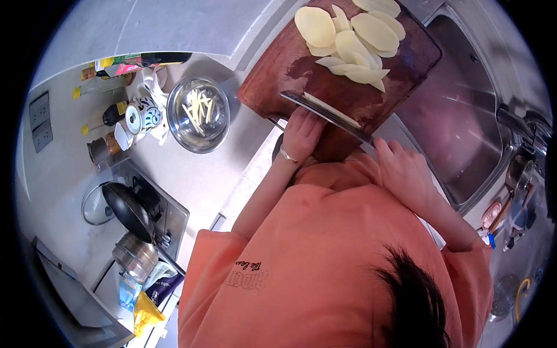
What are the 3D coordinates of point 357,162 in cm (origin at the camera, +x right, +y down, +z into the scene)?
(14.7, -3.2, 35.4)

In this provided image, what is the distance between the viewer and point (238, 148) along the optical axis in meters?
0.428

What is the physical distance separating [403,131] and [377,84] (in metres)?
0.143

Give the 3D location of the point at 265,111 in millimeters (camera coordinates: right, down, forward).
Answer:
(-44, -133, 340)

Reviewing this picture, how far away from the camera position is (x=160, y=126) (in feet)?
1.399

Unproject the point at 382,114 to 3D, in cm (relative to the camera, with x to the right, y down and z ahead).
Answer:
(18.8, -12.4, 29.9)

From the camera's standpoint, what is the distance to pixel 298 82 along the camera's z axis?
0.984 feet

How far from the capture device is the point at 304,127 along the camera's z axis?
28.3 centimetres

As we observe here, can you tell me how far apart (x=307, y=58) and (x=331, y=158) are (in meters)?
0.206

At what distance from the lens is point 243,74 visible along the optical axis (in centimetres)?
32.9

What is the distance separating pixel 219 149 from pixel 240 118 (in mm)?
110

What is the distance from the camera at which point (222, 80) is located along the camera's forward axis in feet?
1.109

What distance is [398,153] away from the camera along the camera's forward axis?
0.213 m

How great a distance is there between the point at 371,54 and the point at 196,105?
0.403m

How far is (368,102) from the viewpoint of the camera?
11.57 inches

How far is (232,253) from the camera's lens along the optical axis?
0.870 feet
